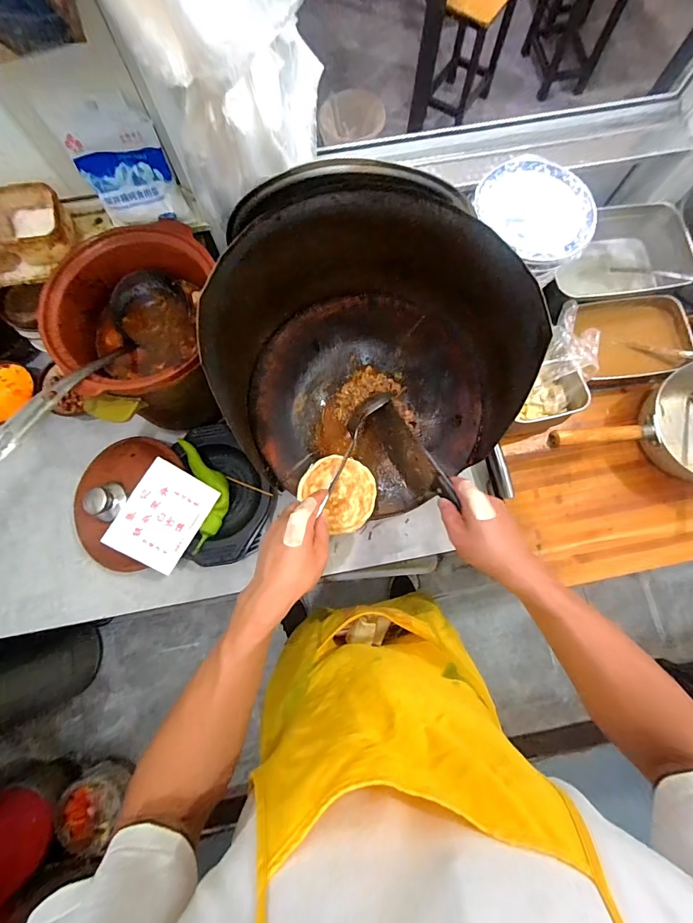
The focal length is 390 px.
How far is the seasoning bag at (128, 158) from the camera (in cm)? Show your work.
Opposite edges: (46, 110), (192, 218)
True size ≈ 23.2 cm
Size in pixels = √((192 - 46)² + (218 - 110)²) = 182 px
Distance from the camera = focal length · true size / size in pixels = 390 · 23.2 / 182 = 49.7 cm
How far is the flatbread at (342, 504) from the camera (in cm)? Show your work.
Opposite edges: (312, 464), (366, 523)
True size ≈ 12.1 cm
Size in pixels = √((366 - 312)² + (523 - 464)²) = 80 px
Distance from the camera = focal length · true size / size in pixels = 390 · 12.1 / 80 = 59.0 cm
